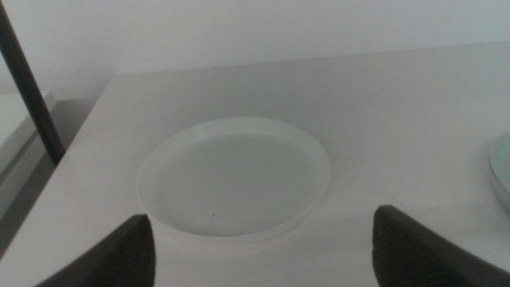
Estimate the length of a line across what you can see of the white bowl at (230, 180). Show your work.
Physical size ~ 18.2 cm
Opposite edges: (139, 180), (328, 180)
Size in the image = 328 - 139 = 189 px
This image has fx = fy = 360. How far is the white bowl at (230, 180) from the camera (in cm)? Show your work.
Depth = focal length * physical size / size in the image = 360 * 18.2 / 189 = 34.7 cm
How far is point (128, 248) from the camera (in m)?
0.096
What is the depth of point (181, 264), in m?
0.284
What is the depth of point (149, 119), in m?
0.492
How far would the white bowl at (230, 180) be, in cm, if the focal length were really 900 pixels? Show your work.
Depth = focal length * physical size / size in the image = 900 * 18.2 / 189 = 86.7 cm
